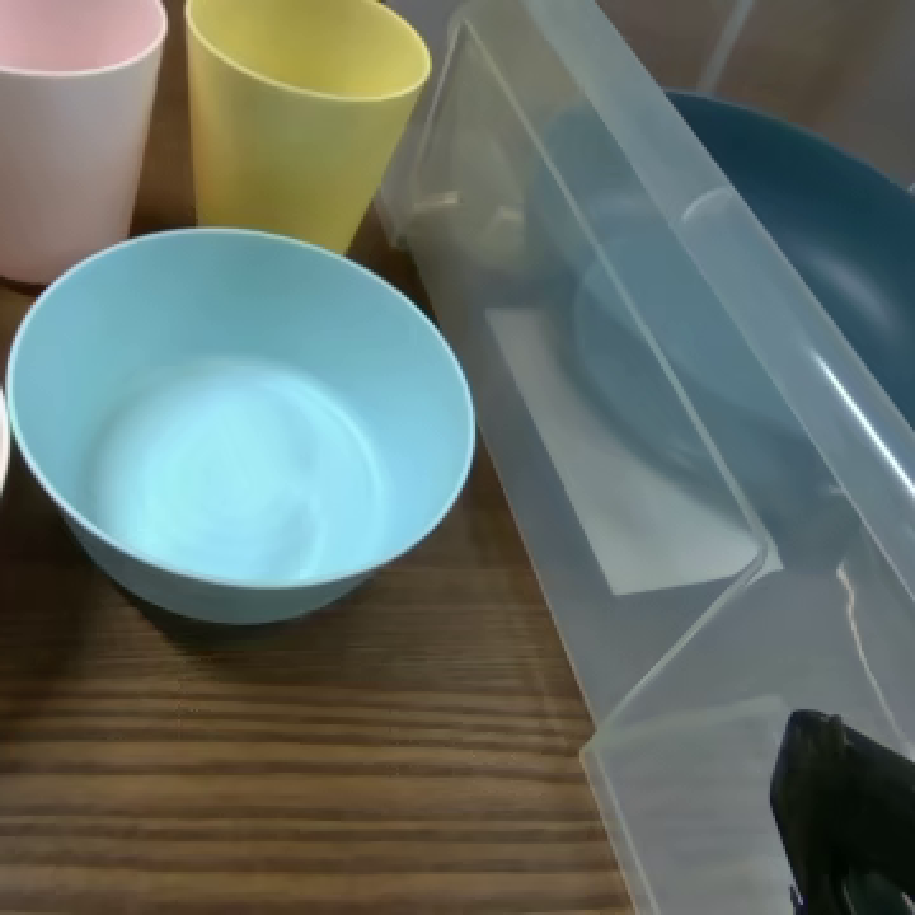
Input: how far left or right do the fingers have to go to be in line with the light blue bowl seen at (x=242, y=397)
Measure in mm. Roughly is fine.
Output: 45 millimeters to the left, approximately.
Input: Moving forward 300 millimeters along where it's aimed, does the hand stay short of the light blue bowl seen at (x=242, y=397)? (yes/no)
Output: No.
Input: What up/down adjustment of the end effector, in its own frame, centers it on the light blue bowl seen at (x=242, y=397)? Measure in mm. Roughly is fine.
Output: Move the gripper 27 millimeters down.
